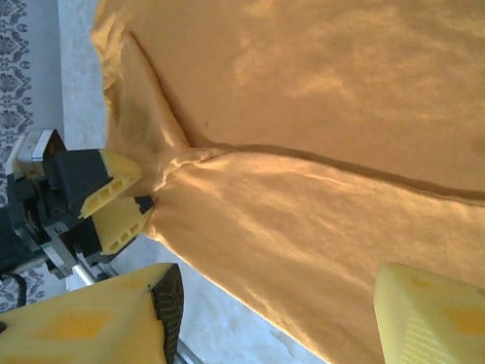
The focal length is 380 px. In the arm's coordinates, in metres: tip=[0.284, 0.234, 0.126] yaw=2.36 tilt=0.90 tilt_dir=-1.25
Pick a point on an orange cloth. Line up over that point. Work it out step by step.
Orange cloth: pixel (335, 50)
Spot straight below the gripper: (465, 201)
Error right in the picture ≈ -0.073 m
Error up in the picture ≈ 0.073 m
Picture right, in the arm's axes = (cos(yaw), sin(yaw)) = (cos(2.36), sin(2.36)) = (-0.710, 0.704)
Picture up, in the arm's axes = (-sin(yaw), cos(yaw)) = (-0.704, -0.710)
Move = error right × picture right + error up × picture up = -0.073 × (-0.710, 0.704) + 0.073 × (-0.704, -0.710) = (0.000, -0.103) m
Target = tip + move = (0.284, 0.234) + (0.000, -0.103) = (0.284, 0.131) m
Length of the move = √(0.000² + (-0.103)²) = 0.103 m
Already lined up (within 0.02 m)? 0.103 ≥ 0.02, so no
